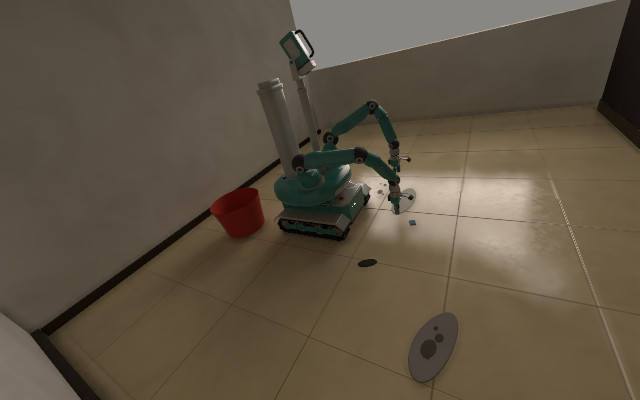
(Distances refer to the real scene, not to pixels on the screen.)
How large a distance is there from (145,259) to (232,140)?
1.294 meters

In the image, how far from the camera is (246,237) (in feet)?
6.238

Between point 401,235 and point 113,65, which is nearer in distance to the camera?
point 401,235

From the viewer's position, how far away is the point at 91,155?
63.62 inches

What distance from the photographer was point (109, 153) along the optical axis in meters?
1.695

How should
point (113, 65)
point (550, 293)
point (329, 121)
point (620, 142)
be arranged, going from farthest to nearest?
point (329, 121), point (620, 142), point (113, 65), point (550, 293)

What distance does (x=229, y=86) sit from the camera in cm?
246.7

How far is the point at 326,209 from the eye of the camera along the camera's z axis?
163.7 cm

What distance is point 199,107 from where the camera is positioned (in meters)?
2.217

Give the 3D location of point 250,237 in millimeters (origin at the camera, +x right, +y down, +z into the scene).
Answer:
(-517, 279, 1889)

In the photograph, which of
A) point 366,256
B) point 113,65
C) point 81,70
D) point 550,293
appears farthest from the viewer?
point 113,65

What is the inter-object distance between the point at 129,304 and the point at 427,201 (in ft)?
6.664

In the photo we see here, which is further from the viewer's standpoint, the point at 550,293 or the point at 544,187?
the point at 544,187

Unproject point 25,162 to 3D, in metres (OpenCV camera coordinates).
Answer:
(-1.602, -0.204, 1.381)

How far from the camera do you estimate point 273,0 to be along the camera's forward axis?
289.7 cm

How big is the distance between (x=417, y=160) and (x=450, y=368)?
1.793 metres

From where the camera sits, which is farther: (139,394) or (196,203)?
(196,203)

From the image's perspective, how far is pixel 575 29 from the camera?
2.298 m

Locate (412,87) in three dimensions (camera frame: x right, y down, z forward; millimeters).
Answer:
(1154, -1404, 3168)

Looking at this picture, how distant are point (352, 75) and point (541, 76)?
2.044m

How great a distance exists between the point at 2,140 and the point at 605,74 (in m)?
4.499

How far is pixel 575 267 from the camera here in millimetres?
1101

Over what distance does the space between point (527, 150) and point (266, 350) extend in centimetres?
236.4
